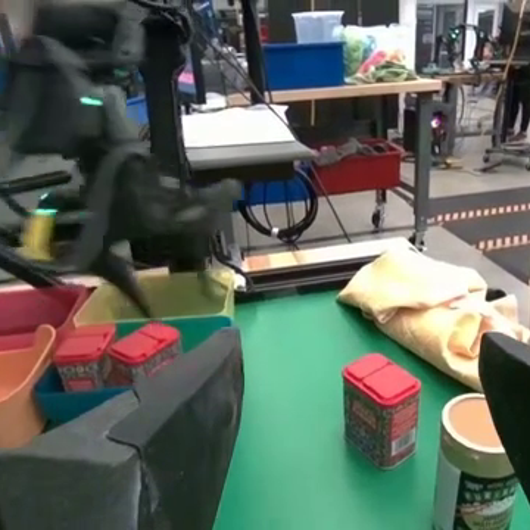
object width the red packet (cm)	7.2
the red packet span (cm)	10.4
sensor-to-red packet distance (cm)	41.2
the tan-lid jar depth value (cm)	31.1
